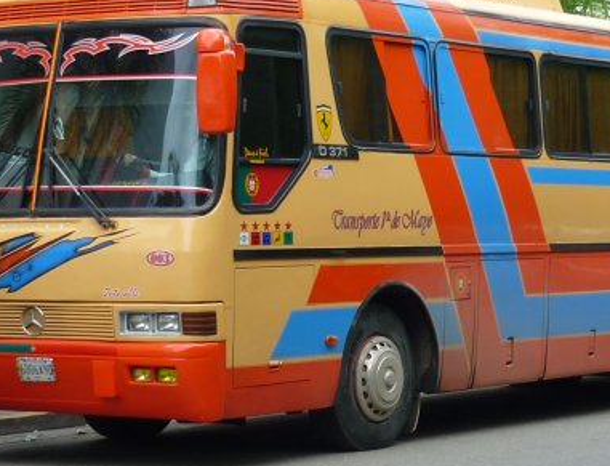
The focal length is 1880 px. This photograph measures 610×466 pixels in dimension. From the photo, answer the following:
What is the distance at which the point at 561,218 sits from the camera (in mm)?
15149

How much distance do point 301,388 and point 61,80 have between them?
101 inches

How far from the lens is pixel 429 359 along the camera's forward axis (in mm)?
13729

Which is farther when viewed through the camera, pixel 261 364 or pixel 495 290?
pixel 495 290

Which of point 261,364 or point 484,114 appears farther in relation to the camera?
point 484,114

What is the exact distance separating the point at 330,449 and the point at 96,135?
2857mm

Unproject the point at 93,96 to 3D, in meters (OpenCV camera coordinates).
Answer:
(-1.37, -0.88, 12.22)

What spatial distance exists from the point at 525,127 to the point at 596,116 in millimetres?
1135

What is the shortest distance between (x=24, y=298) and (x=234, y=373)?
1461 millimetres

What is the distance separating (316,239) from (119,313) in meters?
1.53

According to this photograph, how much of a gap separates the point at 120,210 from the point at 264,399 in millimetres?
1542

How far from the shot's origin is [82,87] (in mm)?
12280

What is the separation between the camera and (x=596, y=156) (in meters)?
15.6

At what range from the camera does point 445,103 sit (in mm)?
13931

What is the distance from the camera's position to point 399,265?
13.4 m

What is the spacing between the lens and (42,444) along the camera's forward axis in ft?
46.1

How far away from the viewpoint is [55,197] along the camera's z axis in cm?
1220

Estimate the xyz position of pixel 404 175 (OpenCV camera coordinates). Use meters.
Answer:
(0.71, -0.41, 13.43)

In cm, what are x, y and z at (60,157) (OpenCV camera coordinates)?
(-159, -49, 1224)

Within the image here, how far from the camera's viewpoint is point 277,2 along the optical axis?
12.5m
